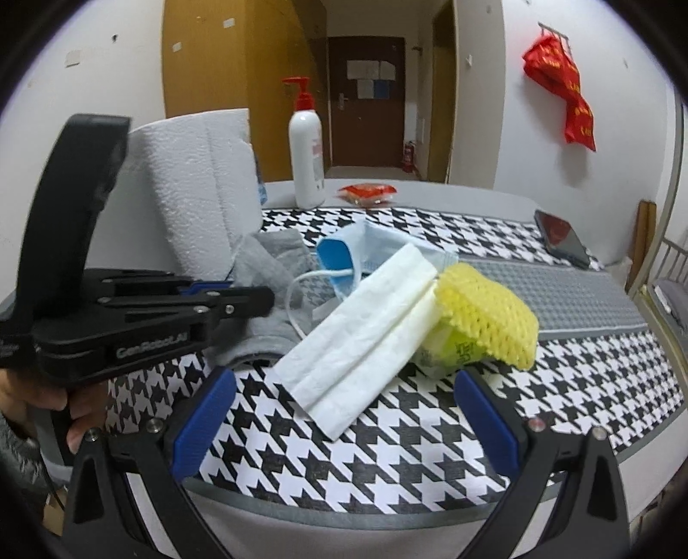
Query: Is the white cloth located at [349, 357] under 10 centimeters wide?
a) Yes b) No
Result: a
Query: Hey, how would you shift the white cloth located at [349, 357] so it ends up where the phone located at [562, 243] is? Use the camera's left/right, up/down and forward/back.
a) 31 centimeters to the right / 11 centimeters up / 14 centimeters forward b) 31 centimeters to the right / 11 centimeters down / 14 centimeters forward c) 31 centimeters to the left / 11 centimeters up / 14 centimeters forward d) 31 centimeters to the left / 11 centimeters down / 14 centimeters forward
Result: a
